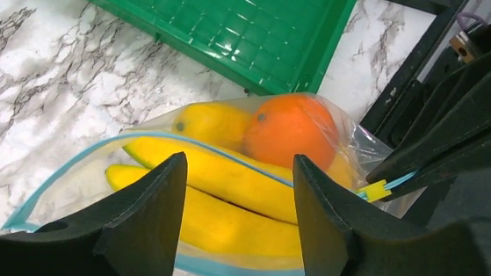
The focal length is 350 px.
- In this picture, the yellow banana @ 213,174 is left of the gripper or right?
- left
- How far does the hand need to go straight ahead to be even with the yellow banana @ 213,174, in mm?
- 40 mm
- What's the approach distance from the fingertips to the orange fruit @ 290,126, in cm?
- 8 cm
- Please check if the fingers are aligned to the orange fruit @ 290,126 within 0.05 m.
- no
